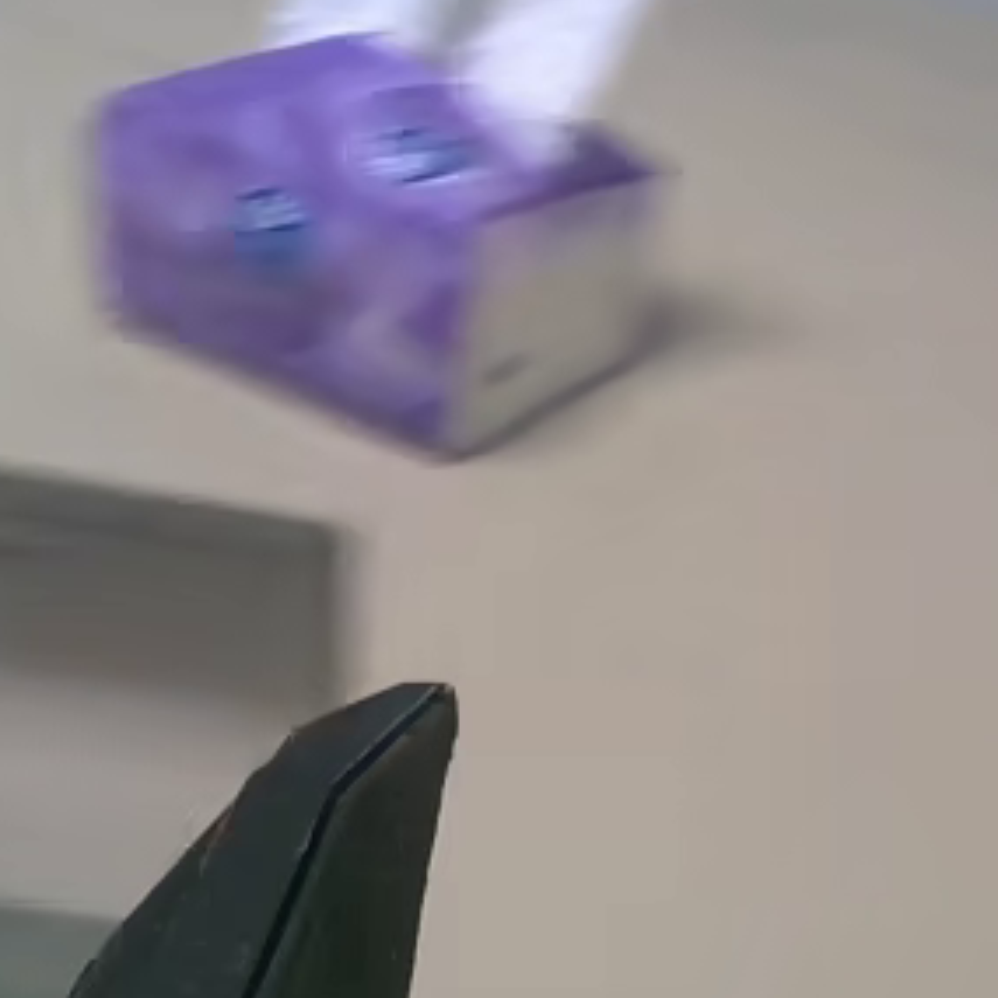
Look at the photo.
Grasp planning: width of the tissue wad?
A: 16.6cm B: 8.6cm C: 4.4cm D: 32.2cm
Answer: B
What is the length of the tissue wad at its widest or tallest, whichever is longer?
A: 7.7cm B: 15.3cm C: 3.8cm
Answer: B
Estimate the distance between the camera and the tissue wad.
A: 52.2cm B: 33.6cm
Answer: B
